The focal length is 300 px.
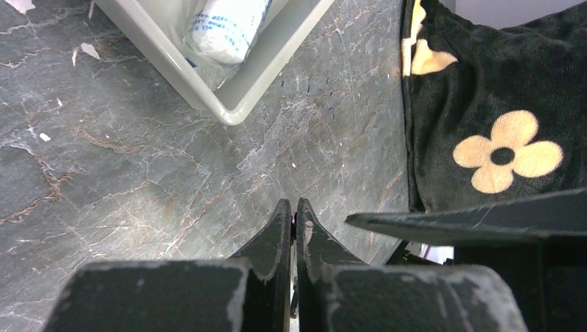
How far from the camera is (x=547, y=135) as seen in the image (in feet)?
1.07

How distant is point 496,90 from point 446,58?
7.1 centimetres

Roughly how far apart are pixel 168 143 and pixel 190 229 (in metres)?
0.06

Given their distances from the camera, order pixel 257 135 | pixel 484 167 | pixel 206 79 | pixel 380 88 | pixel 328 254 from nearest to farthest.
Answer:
pixel 328 254 → pixel 206 79 → pixel 257 135 → pixel 380 88 → pixel 484 167

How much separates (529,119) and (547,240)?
0.892 feet

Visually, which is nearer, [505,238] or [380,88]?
[505,238]

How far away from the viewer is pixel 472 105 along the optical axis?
361mm

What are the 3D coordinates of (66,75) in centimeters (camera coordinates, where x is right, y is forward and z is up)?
(-9.9, 12.7, 3.9)

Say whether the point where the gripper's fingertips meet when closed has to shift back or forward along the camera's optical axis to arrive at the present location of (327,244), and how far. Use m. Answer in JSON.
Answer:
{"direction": "back", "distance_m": 0.062}

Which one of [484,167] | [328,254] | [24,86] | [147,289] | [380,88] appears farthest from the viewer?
[484,167]

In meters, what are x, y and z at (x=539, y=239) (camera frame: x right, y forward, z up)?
(0.103, 0.126, -0.031)

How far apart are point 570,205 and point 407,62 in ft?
0.96

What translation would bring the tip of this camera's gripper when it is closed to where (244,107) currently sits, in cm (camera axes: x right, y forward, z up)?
(-2.7, 0.9, 5.0)

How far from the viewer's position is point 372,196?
38.2 cm

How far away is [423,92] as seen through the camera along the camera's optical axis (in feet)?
1.28

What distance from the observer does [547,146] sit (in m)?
0.33

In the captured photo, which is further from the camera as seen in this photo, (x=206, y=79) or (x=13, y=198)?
(x=206, y=79)

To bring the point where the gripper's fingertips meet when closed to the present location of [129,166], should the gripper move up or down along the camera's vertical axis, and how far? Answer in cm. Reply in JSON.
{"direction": "up", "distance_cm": 1.9}

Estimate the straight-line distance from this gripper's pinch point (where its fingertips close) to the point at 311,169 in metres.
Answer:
0.12

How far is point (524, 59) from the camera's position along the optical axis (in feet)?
1.13

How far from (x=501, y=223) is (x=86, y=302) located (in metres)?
0.15

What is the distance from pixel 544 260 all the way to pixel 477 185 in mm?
284

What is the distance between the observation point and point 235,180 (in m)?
0.21

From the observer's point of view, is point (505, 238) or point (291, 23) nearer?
point (505, 238)

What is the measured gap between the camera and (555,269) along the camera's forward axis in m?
0.14

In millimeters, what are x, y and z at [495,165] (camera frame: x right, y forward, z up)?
(244, 367, 2)

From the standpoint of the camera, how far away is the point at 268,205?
0.24 meters
